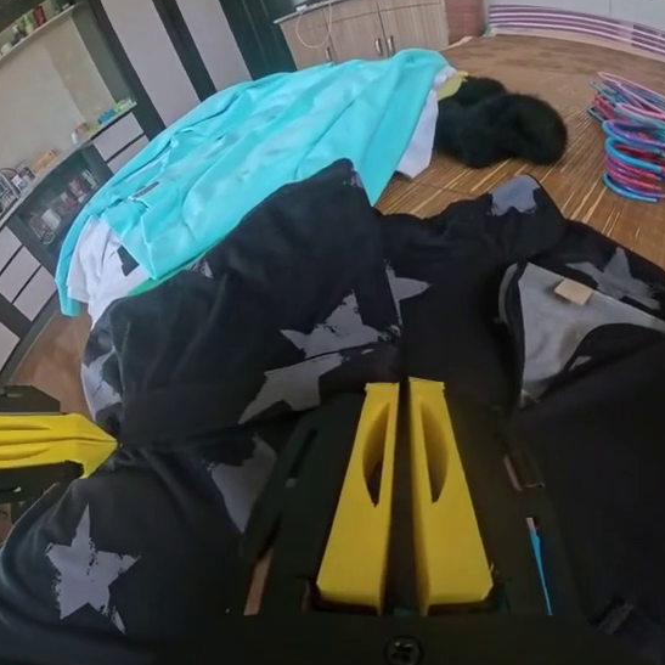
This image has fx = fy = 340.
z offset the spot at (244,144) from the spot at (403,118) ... 5.8 cm.
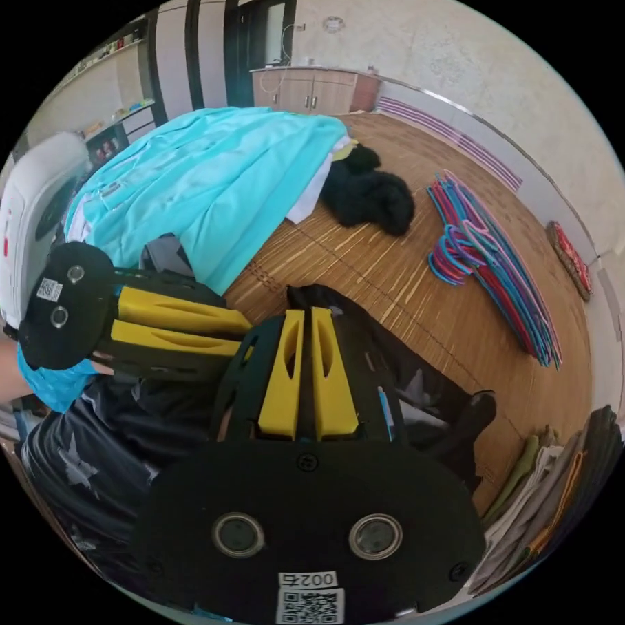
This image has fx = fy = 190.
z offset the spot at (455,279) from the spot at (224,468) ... 22.8 cm.
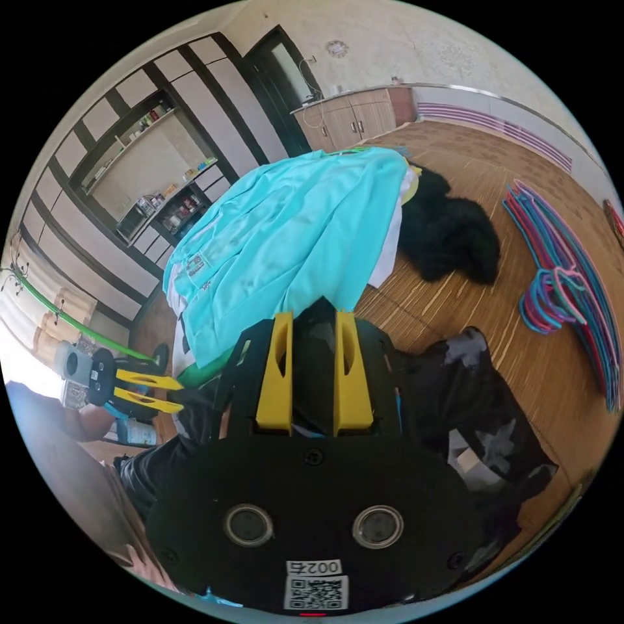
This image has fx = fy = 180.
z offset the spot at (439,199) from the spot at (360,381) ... 19.1 cm.
